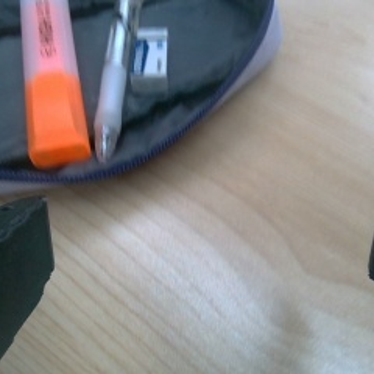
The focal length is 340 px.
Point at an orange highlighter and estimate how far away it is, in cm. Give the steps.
Pixel: (52, 86)
Opposite edges: (26, 86), (78, 78)
Size in pixels = sqrt((78 - 26)^2 + (86 - 78)^2) = 53 px
Physical size ≈ 2.3 cm
Distance from the camera = focal length * physical size / size in pixels = 340 * 2.3 / 53 = 14.8 cm
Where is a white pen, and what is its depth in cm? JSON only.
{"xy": [114, 86], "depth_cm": 16.0}
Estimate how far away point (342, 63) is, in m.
0.198
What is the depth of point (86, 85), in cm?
17.7
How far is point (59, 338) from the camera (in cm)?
11.8
